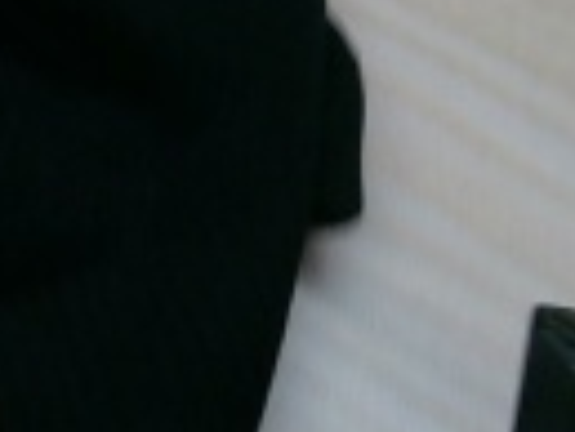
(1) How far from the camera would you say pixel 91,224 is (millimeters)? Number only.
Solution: 172
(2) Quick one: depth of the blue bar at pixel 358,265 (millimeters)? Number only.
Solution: Not in frame
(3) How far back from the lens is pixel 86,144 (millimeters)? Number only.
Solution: 178
